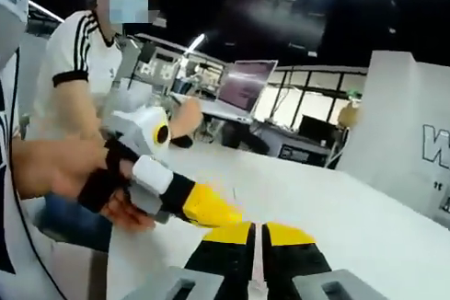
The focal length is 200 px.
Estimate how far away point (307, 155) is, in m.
2.630
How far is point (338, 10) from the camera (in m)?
2.313
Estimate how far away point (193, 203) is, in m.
0.137
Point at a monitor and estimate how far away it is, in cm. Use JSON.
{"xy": [245, 81], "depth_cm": 81.6}
